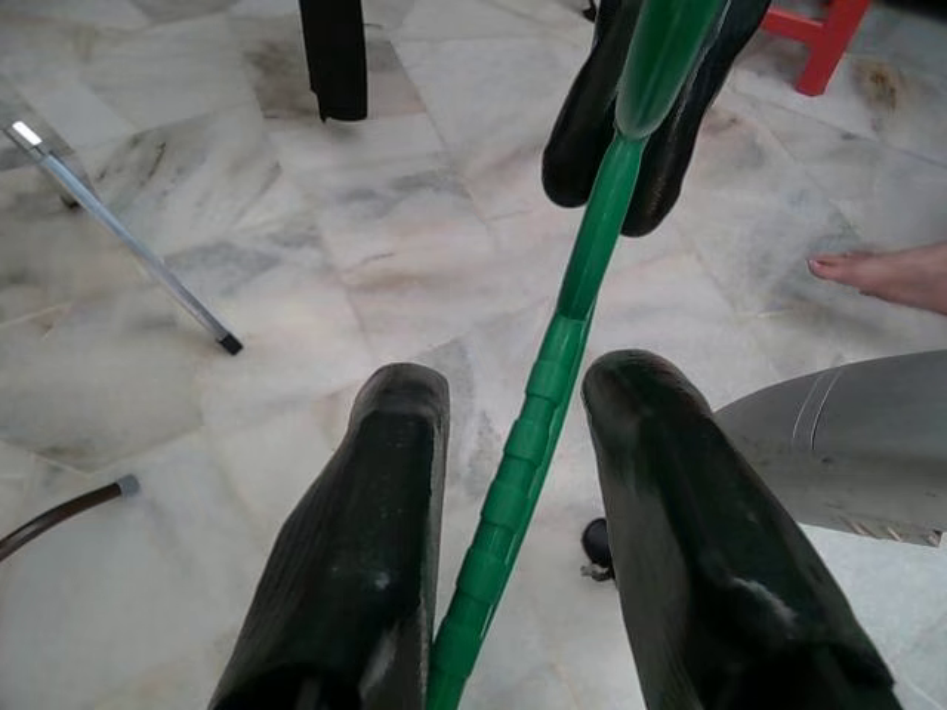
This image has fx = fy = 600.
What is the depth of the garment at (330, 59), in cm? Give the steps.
Actual span: about 9.4 cm
Edge pixels: (307, 62), (365, 56)
Span in pixels = sqrt((365 - 307)^2 + (62 - 56)^2) = 58 px
Depth = focal length * actual span / span in pixels = 600 * 9.4 / 58 = 97.2 cm
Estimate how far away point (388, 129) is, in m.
1.149
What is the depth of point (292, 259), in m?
1.010
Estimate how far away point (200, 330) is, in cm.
94.6
